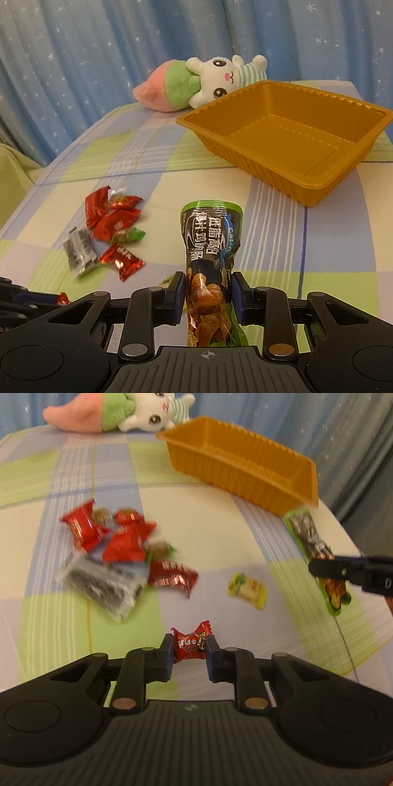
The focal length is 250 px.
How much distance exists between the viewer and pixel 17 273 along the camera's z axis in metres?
0.336

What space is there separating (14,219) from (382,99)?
112.5cm

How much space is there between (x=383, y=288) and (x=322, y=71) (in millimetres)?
647

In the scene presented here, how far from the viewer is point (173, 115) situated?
602 millimetres

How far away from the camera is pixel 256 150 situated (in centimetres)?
38.1

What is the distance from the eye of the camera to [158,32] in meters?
0.706

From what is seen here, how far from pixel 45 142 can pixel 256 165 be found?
4.437 ft

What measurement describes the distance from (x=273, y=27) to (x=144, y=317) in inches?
32.27

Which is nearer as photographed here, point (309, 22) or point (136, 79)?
point (309, 22)

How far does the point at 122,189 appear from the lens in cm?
40.4

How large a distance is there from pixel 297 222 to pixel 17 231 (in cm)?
52.7

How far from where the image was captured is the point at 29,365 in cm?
4.0

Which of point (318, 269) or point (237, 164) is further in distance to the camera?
point (237, 164)

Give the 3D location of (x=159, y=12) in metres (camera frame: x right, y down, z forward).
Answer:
(-0.129, -0.622, 0.665)

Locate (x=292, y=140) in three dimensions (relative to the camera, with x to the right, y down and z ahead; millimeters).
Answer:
(153, -92, 375)

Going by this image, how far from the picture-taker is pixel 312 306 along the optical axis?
0.075m

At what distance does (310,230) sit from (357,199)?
79mm

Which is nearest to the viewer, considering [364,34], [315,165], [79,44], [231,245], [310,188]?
[231,245]

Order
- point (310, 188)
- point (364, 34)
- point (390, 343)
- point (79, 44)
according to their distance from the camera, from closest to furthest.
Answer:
point (390, 343) → point (310, 188) → point (364, 34) → point (79, 44)

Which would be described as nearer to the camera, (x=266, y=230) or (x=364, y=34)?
(x=266, y=230)

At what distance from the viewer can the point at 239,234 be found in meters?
0.159

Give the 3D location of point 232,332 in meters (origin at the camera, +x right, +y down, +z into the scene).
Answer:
(0.018, 0.068, 0.113)

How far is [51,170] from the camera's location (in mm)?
607
